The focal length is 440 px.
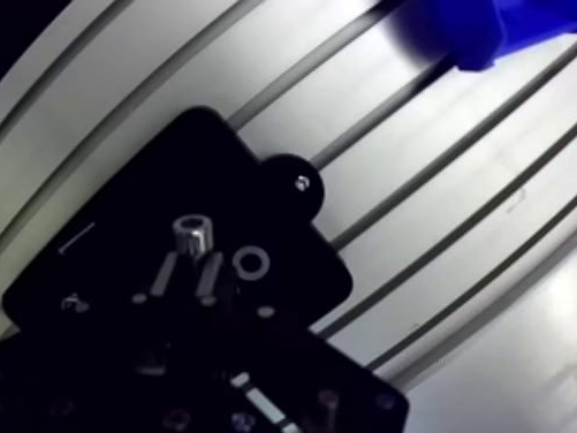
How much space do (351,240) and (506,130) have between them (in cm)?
13.0

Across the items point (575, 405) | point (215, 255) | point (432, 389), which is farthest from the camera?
point (575, 405)

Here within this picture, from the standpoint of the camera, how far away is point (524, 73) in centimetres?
25.5

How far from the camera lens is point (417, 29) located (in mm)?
242

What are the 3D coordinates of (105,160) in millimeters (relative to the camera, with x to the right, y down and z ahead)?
(-111, -34, 250)

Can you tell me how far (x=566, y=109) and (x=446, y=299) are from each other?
0.166m

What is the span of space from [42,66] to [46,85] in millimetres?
14

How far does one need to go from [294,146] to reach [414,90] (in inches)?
3.29

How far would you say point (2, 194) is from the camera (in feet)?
0.812

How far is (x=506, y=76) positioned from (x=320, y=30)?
0.126m

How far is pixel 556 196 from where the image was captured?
28.7cm

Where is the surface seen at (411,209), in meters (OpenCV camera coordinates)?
(0.080, -0.005, 0.279)

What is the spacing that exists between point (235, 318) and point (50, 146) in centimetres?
18.9

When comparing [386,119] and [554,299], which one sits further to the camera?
[554,299]

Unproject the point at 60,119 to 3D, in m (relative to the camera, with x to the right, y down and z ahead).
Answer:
(-0.138, -0.060, 0.238)

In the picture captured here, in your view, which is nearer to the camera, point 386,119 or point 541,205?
point 386,119

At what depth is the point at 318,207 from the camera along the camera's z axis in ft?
0.856

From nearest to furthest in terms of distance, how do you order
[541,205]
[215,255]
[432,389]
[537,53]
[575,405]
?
[215,255], [537,53], [541,205], [432,389], [575,405]

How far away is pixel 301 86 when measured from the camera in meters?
0.248

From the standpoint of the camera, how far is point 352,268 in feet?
0.948

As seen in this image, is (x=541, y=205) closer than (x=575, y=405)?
Yes

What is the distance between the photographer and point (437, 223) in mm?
284

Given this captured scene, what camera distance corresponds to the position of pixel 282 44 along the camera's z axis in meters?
0.239
